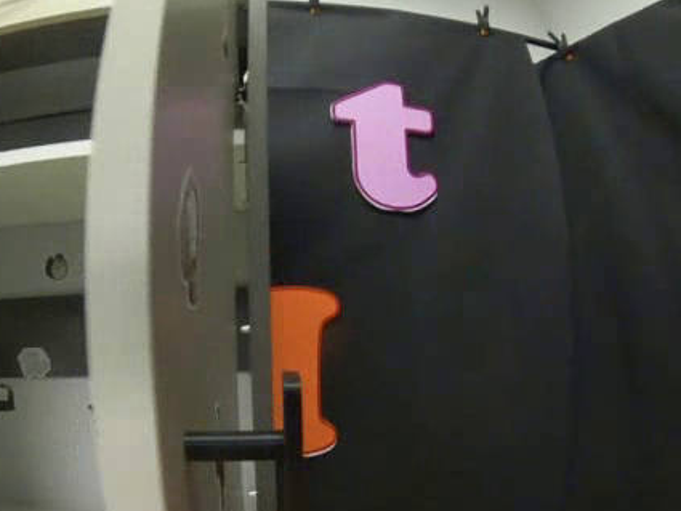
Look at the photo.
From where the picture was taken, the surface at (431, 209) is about 0.477 m away.
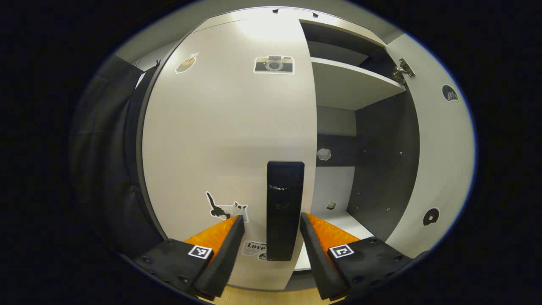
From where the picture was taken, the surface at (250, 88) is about 0.137 m away.
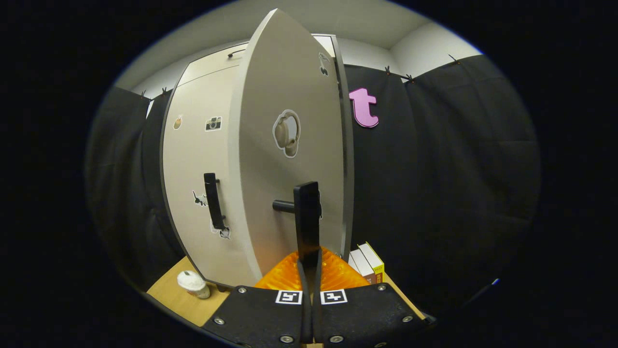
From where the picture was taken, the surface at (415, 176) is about 0.432 m away.
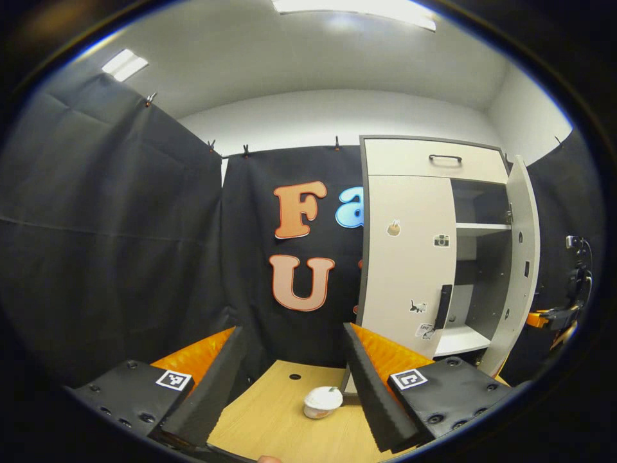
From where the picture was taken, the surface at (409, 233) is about 0.523 m away.
